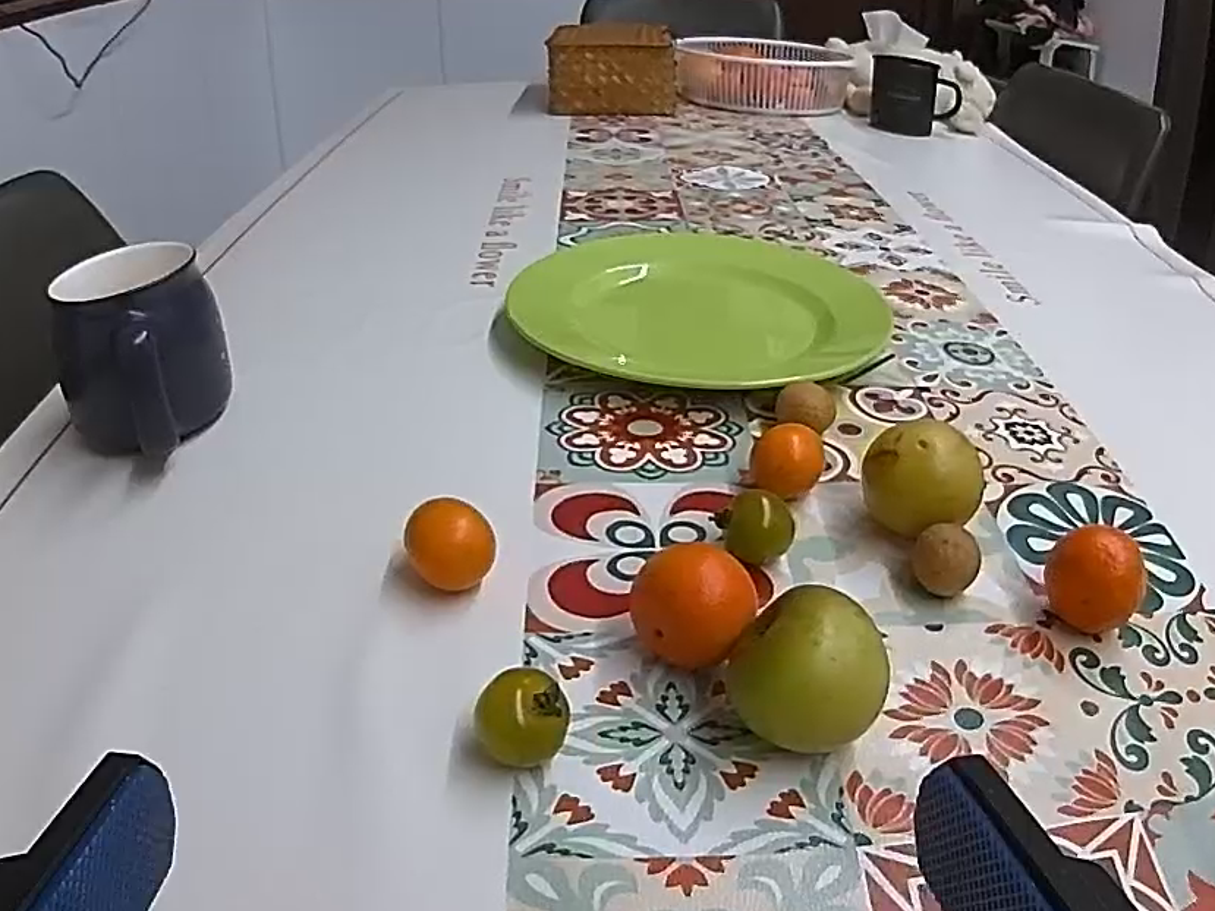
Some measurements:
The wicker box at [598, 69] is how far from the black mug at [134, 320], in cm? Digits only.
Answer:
80.8
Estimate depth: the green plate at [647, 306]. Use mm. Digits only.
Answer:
526
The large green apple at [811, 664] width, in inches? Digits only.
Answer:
1.8
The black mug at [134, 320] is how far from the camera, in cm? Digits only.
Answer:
37.7
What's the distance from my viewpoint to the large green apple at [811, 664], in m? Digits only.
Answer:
0.240
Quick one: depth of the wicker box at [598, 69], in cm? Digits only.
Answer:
100.3
